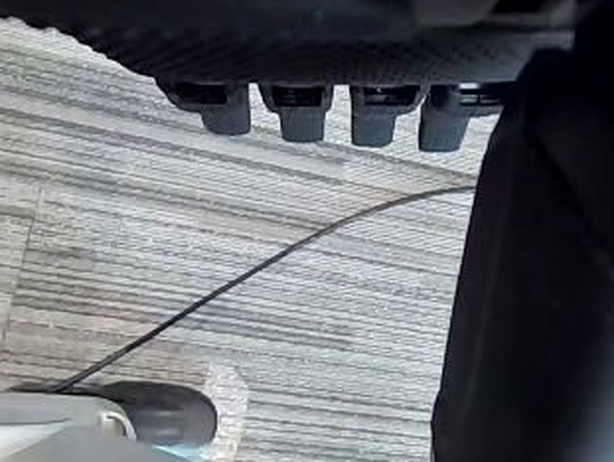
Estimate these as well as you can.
From the look of it, the point at (68,188) is 579 mm from the camera.
From the look of it, the point at (597,314) is 41 mm from the camera.
From the look of it, the point at (28,131) is 579 mm from the camera.
From the look of it, the point at (105,32) is 65 mm from the camera.
From the look of it, the point at (356,54) is 66 mm from the camera.
From the look of it, the point at (360,366) is 618 mm from the camera.
From the lens, the point at (184,305) is about 586 mm away.
